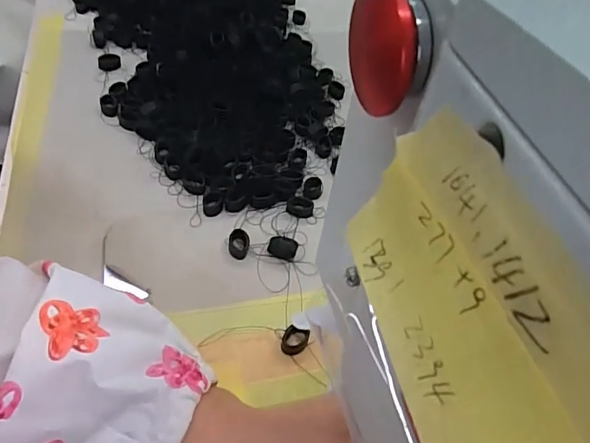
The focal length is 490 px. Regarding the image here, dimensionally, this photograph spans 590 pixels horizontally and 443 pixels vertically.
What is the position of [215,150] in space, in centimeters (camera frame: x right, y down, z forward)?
(-6.5, -5.8, 40.2)

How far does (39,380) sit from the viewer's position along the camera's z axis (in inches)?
8.18

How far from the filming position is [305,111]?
0.459m

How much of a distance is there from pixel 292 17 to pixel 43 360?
1.703 feet

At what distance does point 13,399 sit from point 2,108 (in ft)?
1.777

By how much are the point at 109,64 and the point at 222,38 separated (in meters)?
0.113

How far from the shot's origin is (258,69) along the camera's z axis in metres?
0.494

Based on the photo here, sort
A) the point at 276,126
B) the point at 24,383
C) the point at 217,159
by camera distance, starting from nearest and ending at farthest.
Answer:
the point at 24,383, the point at 217,159, the point at 276,126

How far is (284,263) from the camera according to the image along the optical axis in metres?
0.349

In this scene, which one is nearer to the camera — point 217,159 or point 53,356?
point 53,356

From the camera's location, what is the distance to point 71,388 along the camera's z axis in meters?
0.210

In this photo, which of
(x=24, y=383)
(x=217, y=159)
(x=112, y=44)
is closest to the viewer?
(x=24, y=383)

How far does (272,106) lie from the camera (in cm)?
46.0

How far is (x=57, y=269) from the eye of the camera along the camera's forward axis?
25.0 centimetres

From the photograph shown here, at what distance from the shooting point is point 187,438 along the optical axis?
0.217 meters

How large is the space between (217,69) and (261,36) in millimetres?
72

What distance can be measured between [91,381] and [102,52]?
384 millimetres

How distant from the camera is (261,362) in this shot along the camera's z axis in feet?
0.991

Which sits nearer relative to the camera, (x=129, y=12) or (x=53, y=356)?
(x=53, y=356)

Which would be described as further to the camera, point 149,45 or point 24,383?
point 149,45

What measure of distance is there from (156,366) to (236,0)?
1.638ft

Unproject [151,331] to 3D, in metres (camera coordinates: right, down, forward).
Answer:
(-0.072, 0.055, 0.246)

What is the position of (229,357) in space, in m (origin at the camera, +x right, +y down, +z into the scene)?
(-0.040, 0.083, 0.300)
